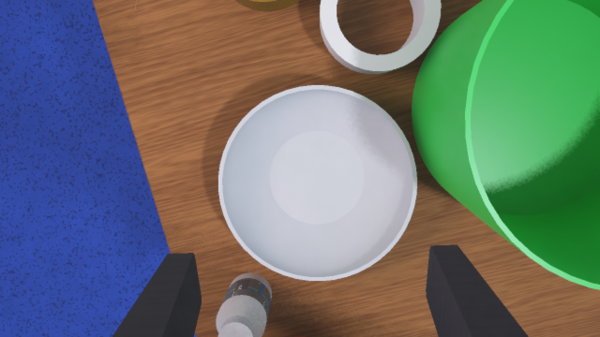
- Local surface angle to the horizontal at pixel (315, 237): 36°
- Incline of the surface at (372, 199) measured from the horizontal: 36°
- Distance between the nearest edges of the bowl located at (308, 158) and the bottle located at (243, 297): 0.029 meters
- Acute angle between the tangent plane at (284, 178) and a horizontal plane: 0°
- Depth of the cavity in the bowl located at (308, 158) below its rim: 0.044 meters
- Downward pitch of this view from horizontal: 82°
